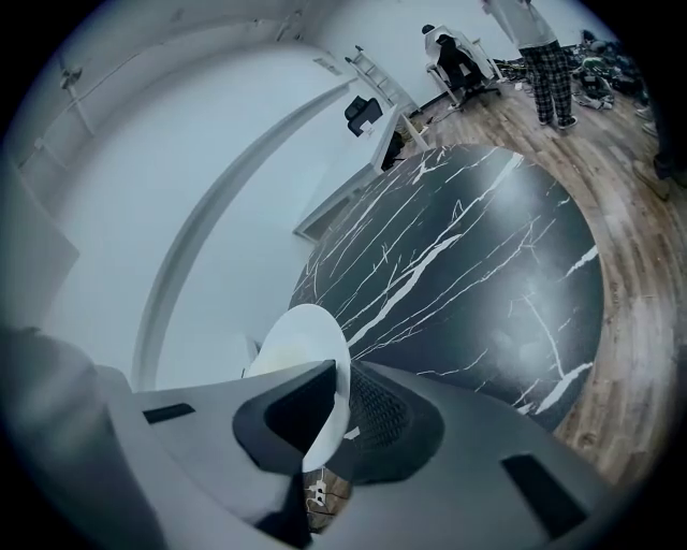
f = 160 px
<question>If I'm looking through this camera, how far away is pixel <244, 157>? Use cm. A rough figure will do.</question>
<answer>About 110cm from the camera.</answer>
<question>From the camera, how far is pixel <427, 239>? Use cm. A rough figure will do.</question>
<answer>The depth is 25cm.</answer>
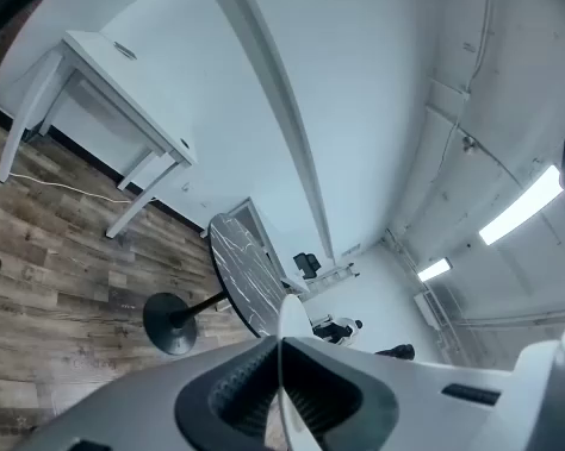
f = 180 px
<question>If I'm looking through this camera, how far away is pixel <305, 300>? Use cm. A rough figure will do.</question>
<answer>About 483cm from the camera.</answer>
<question>From the camera, how far is pixel <161, 202>? Use cm. A rough figure will do.</question>
<answer>The depth is 150cm.</answer>
